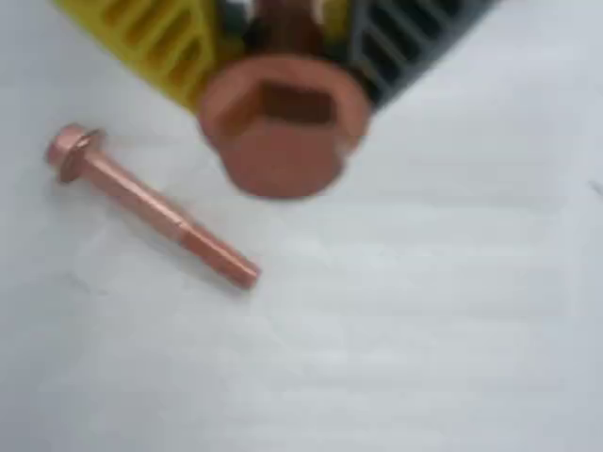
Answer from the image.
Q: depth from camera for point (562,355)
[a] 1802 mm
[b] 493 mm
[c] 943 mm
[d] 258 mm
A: [d]
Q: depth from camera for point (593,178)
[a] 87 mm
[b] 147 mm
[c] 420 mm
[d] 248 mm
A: [d]
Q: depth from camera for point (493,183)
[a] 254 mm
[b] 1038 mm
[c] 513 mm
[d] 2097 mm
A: [a]
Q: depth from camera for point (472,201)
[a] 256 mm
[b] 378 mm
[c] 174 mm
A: [a]
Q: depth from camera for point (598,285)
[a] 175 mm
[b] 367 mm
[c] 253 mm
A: [c]
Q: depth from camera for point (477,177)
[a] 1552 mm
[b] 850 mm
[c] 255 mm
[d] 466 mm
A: [c]
